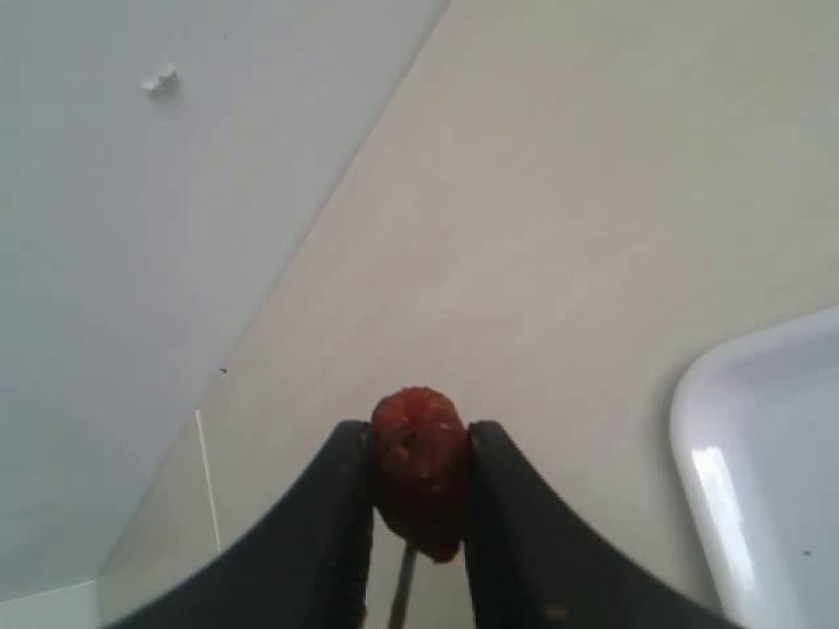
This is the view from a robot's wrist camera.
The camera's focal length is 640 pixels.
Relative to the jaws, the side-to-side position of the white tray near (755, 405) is 0.102 m right.
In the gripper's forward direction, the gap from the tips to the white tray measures 0.068 m.
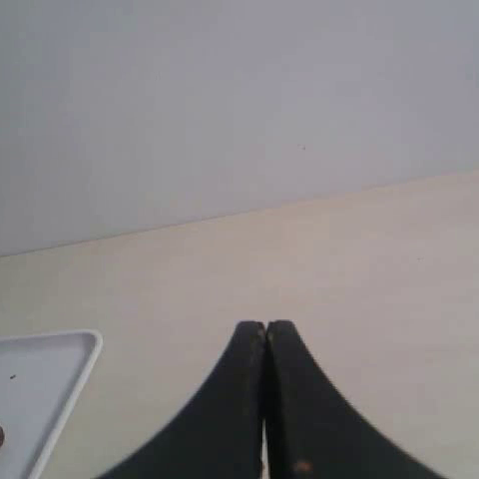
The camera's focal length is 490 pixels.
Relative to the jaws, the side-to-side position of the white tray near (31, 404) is 0.199 m left.
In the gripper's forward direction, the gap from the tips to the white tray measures 0.249 m.
